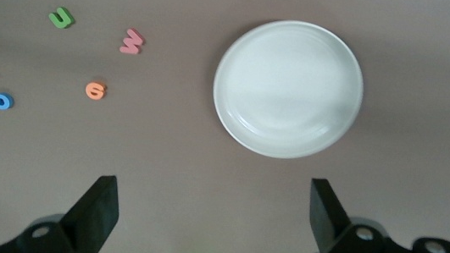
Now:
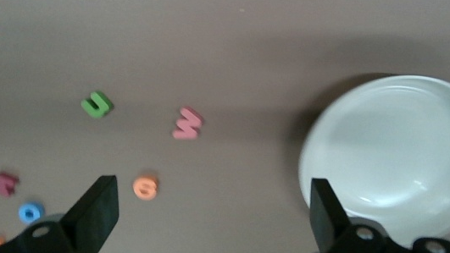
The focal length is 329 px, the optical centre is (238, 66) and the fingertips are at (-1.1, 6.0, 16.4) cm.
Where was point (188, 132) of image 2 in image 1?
[132, 48]
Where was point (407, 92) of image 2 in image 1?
[301, 35]
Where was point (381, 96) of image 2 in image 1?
[282, 35]
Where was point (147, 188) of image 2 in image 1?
[96, 91]
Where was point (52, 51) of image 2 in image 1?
out of view
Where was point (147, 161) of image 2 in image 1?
[98, 69]
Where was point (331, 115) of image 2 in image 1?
[241, 45]
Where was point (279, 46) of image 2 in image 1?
out of view
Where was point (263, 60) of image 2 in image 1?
out of view
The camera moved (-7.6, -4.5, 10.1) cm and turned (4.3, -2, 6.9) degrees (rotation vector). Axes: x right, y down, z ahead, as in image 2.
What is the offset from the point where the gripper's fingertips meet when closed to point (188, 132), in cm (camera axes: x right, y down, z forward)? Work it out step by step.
Same point in image 1: (132, 48)
Lens distortion: small
Corrected for the turn = (132, 48) rotated by (-4.3, 2, -6.9) degrees = (145, 85)
Shift in y = 85 − 132 = -47 px
Pixels from centre = 85 − 66 = 19 px
Depth = (focal length × move down − pixels from centre × move ahead) / shift = (329 × (-4.5) − 19 × 10.1) / (-47) = (-1480.5 − 191.9) / (-47) = -1672.4 / (-47) = 35.6 cm
Right of the camera = (x − centre x) × depth / focal length = (188 − 238) × 35.6 / 329 = -5.4 cm
Down from the camera = (y − centre y) × depth / focal length = (132 − 66) × 35.6 / 329 = 7.1 cm
Offset = (right, down, depth) − fingertips = (-5.4, 7.1, 35.6) − (-1.1, 6.0, 16.4) = (-4.3, 1.1, 19.2) cm
Between the fingers? no
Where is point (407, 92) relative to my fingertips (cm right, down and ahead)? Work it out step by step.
Same point in image 1: (301, 35)
Lens distortion: small
Corrected for the turn = (301, 35) rotated by (-4.3, 2, -6.9) degrees = (310, 52)
Shift in x = 310 − 407 = -97 px
Pixels from centre = 310 − 238 = 72 px
Depth = (focal length × move right − pixels from centre × move ahead) / shift = (329 × (-7.6) − 72 × 10.1) / (-97) = (-2500.4 − 727.2) / (-97) = -3227.6 / (-97) = 33.3 cm
Right of the camera = (x − centre x) × depth / focal length = (407 − 238) × 33.3 / 329 = 17.1 cm
Down from the camera = (y − centre y) × depth / focal length = (92 − 66) × 33.3 / 329 = 2.6 cm
Offset = (right, down, depth) − fingertips = (17.1, 2.6, 33.3) − (-1.1, 6.0, 16.4) = (18.2, -3.4, 16.9) cm
Between the fingers? no
